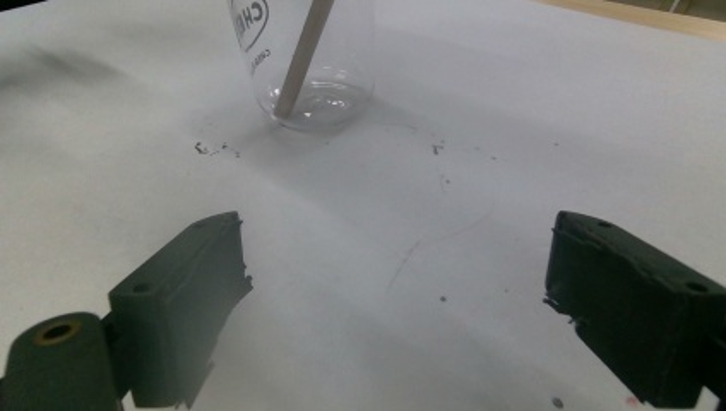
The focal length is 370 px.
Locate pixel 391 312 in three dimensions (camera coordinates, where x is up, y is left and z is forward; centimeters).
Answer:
(-3.9, -1.1, 13.6)

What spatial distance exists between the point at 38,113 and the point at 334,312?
246 mm

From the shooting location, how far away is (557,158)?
0.620 feet

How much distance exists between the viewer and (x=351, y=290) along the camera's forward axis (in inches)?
5.61

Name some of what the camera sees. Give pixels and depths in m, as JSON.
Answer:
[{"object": "stick", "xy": [302, 53], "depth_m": 0.193}]

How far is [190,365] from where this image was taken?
0.070 m

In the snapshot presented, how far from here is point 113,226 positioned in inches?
6.73

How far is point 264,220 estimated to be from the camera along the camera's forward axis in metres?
0.169

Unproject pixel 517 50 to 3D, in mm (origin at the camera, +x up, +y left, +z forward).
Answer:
(114, -114, 272)

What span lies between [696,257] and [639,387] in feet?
0.364

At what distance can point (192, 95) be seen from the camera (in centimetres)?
24.8

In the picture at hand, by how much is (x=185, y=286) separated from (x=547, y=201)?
0.509 feet

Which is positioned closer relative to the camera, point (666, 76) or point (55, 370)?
point (55, 370)

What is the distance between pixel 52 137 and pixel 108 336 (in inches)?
8.81

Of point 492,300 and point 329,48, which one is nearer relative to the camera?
point 492,300

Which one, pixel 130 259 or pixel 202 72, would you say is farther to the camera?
pixel 202 72

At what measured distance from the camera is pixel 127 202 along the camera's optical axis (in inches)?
7.12

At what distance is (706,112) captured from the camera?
0.690 feet
